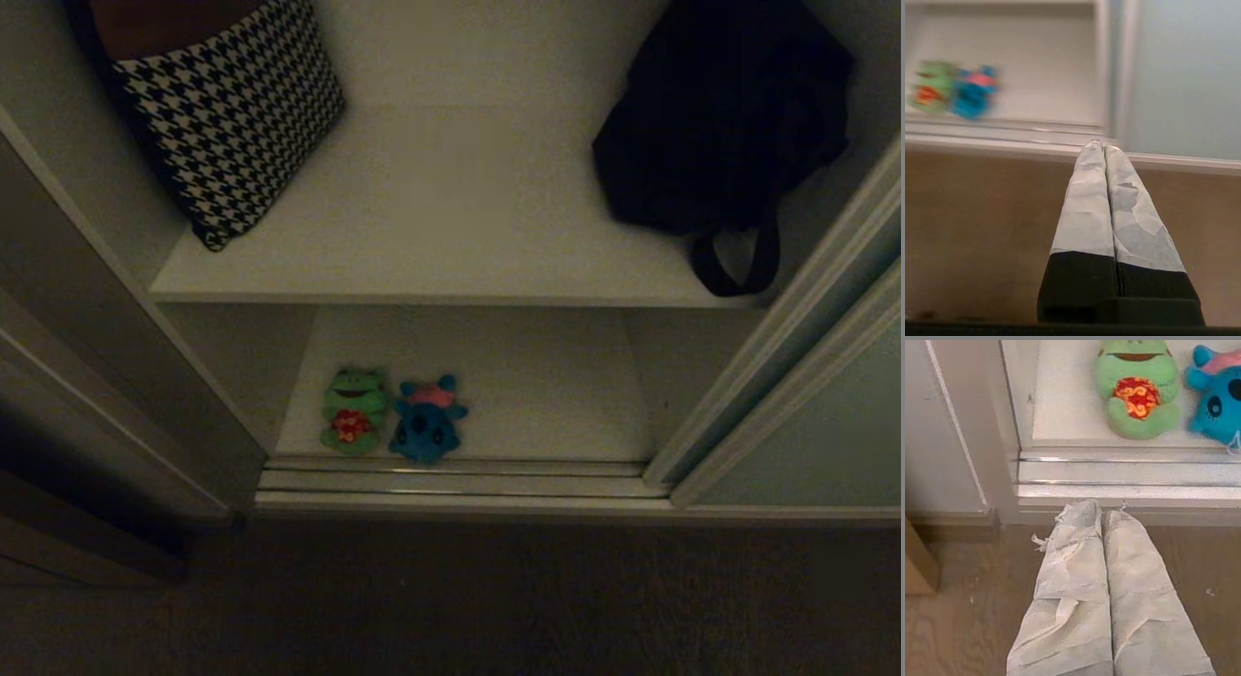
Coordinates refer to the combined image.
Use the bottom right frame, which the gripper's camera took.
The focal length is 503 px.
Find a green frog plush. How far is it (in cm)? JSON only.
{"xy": [1137, 383], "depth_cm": 74.6}
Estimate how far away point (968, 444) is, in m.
0.626
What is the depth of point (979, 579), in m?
0.794
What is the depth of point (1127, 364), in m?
0.755
